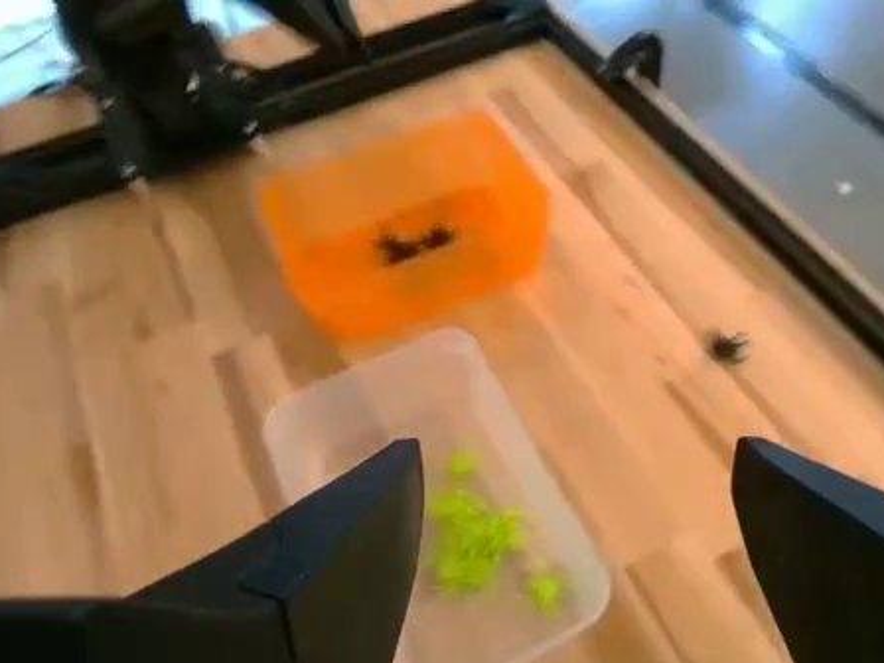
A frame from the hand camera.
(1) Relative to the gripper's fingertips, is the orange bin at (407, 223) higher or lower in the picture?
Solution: higher
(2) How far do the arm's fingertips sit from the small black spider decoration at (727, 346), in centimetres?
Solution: about 36.6 cm
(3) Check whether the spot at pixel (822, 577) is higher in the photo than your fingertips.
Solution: no
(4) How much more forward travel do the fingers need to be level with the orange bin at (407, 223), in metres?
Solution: about 0.433 m
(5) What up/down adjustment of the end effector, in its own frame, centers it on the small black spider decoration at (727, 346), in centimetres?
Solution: down: 9.7 cm
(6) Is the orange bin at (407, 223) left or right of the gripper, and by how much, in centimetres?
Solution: left: 11.0 cm
